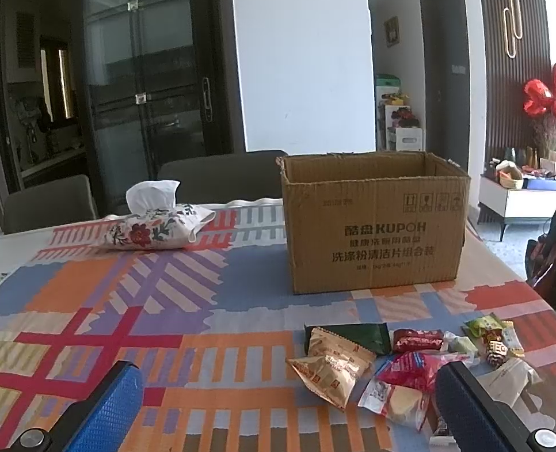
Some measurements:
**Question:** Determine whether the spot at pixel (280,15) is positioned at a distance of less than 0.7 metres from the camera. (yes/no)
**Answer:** no

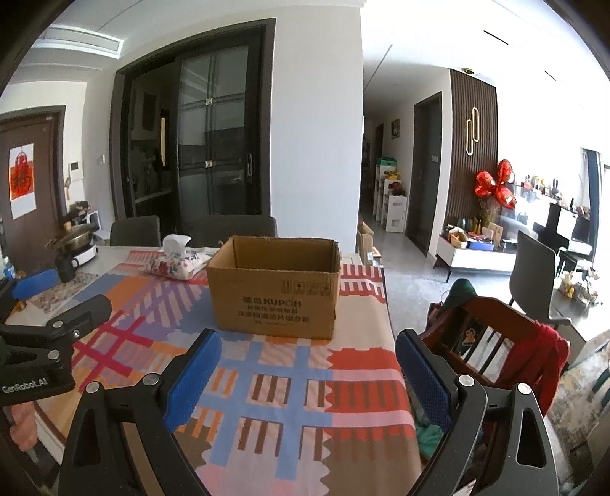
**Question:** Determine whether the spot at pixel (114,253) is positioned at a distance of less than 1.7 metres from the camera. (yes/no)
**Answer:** yes

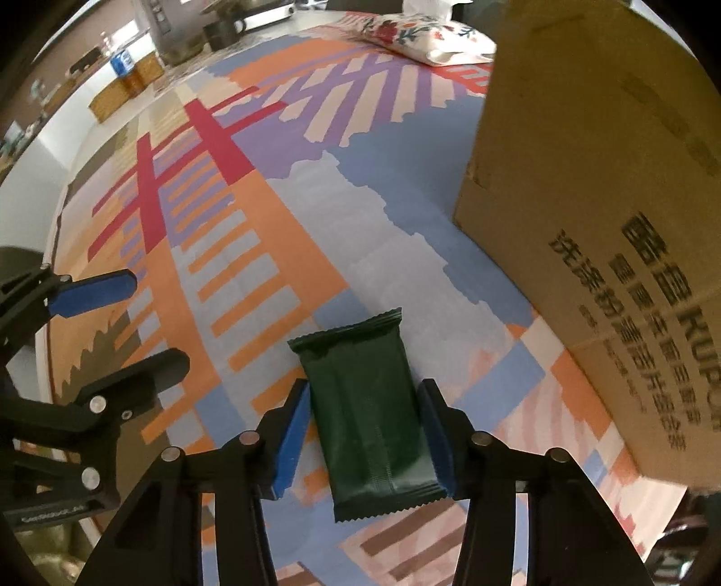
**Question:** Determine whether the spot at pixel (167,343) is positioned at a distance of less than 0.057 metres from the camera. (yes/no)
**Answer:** no

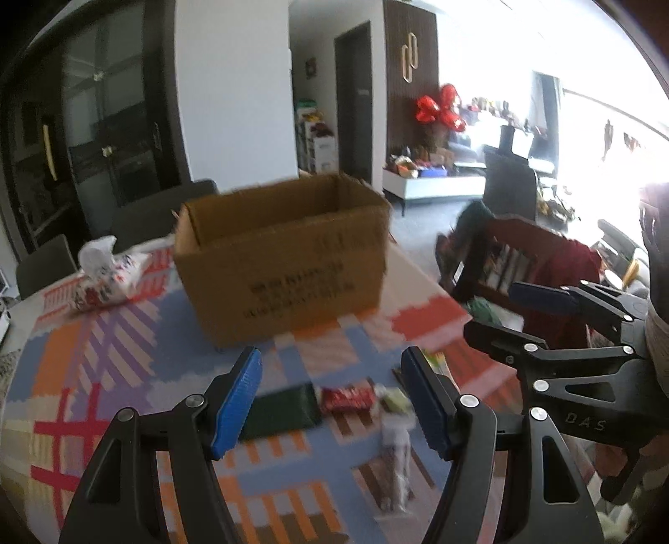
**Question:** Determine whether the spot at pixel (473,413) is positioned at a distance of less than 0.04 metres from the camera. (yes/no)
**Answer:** no

